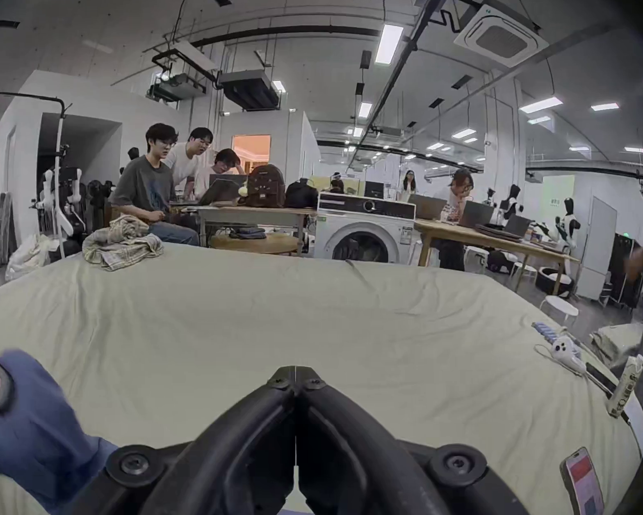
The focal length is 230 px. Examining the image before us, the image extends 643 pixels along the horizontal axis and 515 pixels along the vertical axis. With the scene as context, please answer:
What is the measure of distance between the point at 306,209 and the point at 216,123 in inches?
222.11

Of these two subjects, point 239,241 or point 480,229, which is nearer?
point 480,229

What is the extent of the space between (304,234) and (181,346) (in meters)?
1.375

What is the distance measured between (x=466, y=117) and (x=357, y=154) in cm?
390.8

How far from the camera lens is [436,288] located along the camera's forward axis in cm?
72.9

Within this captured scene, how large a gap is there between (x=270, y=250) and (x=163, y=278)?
3.276 ft

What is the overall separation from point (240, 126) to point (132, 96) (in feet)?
9.746

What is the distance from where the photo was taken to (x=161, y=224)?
129.0 cm

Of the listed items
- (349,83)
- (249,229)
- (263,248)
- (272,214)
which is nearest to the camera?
(272,214)

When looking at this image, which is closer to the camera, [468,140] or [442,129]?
[468,140]

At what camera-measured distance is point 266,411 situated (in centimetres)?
7.0

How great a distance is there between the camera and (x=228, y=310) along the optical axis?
0.474 meters

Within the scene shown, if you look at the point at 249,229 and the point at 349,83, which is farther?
the point at 349,83

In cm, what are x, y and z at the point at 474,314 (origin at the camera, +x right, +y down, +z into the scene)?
(43.3, 15.4, 55.7)

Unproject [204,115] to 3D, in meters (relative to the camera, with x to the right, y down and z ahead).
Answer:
(-2.876, -3.705, 4.747)

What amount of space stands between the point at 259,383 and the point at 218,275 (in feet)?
1.484

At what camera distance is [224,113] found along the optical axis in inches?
206.05

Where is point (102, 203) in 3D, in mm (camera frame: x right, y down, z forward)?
(-3797, -1014, 2794)

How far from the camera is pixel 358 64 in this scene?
17.941ft

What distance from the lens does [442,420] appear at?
24.5 centimetres

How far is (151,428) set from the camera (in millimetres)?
173

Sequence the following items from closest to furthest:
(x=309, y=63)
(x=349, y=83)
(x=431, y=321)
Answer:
1. (x=431, y=321)
2. (x=309, y=63)
3. (x=349, y=83)

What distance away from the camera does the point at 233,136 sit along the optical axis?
546.8 cm
